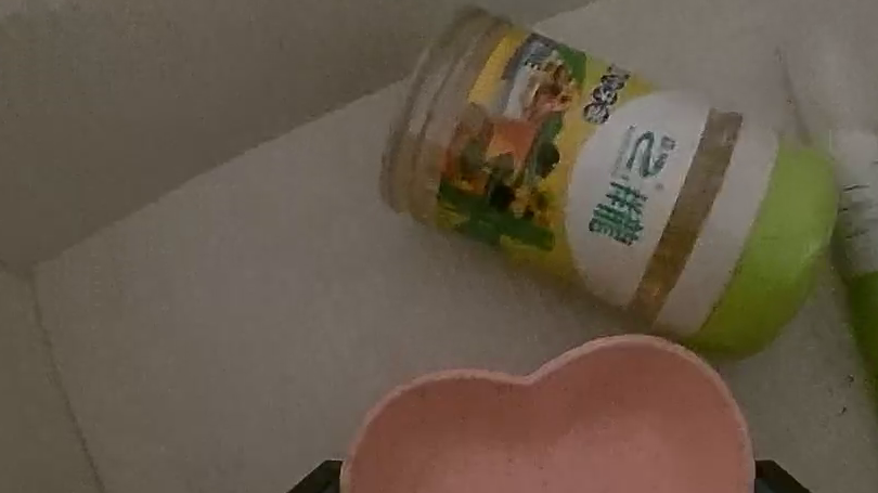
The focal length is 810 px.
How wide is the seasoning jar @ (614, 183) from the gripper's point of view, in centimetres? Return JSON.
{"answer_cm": 3.6}
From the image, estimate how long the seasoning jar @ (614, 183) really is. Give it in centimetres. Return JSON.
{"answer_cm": 7.3}
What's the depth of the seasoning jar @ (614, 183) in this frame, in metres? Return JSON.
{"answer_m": 0.125}
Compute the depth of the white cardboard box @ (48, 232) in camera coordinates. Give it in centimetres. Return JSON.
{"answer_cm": 15.1}
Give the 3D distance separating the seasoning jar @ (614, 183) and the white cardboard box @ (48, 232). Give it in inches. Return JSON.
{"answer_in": 4.7}
